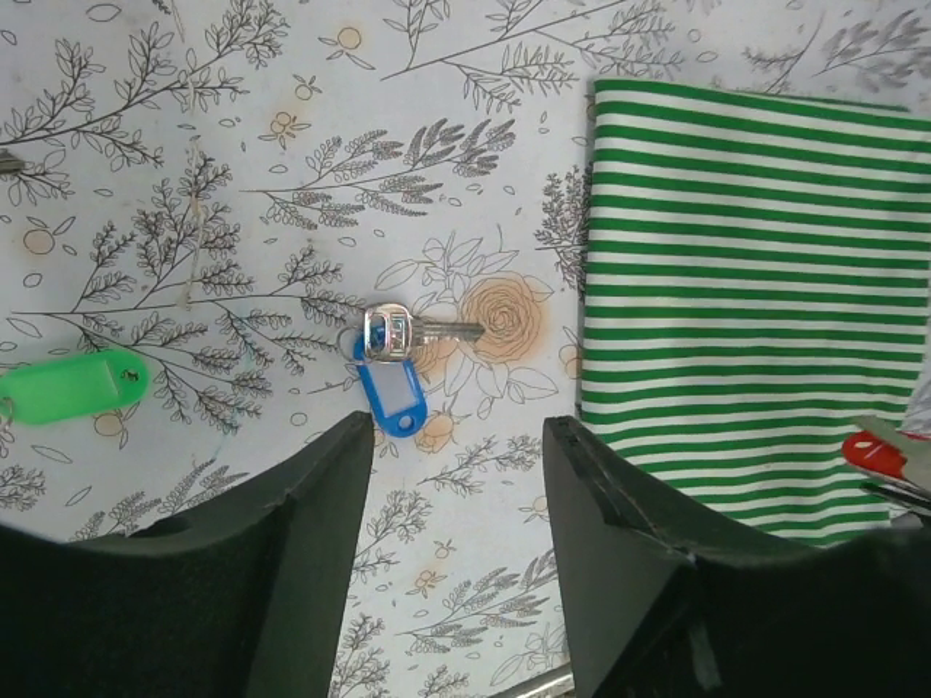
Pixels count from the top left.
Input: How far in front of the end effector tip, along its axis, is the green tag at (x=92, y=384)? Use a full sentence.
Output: Along the tool axis, the green tag at (x=92, y=384) sits beyond the tool tip by 4.1cm.
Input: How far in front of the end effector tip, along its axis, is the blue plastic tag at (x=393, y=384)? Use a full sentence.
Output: Along the tool axis, the blue plastic tag at (x=393, y=384) sits beyond the tool tip by 6.2cm.
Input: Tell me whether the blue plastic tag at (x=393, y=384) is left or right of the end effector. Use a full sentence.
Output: To reach the blue plastic tag at (x=393, y=384), the hand has to go left.
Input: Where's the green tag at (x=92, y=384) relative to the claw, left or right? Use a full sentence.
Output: The green tag at (x=92, y=384) is positioned to the gripper's left.
